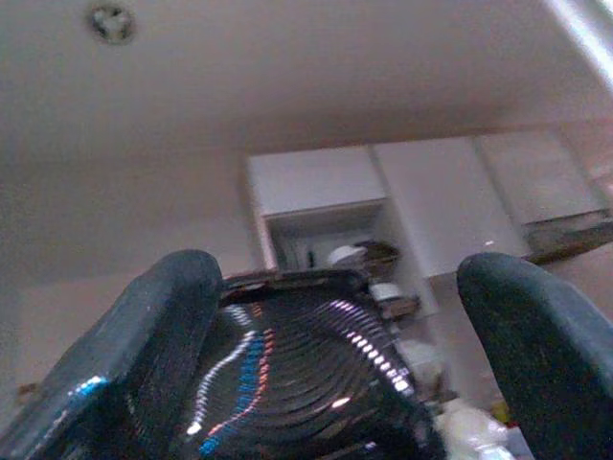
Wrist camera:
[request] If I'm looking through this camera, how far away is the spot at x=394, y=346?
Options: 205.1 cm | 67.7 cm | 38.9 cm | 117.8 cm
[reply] 67.7 cm
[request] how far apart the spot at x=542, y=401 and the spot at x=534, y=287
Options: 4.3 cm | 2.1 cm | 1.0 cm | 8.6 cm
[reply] 2.1 cm
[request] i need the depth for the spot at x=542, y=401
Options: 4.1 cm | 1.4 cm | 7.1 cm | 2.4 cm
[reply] 7.1 cm
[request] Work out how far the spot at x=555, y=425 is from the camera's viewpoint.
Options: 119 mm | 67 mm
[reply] 67 mm
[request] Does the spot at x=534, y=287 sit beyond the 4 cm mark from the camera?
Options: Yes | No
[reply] Yes
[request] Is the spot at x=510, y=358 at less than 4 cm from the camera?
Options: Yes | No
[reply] No
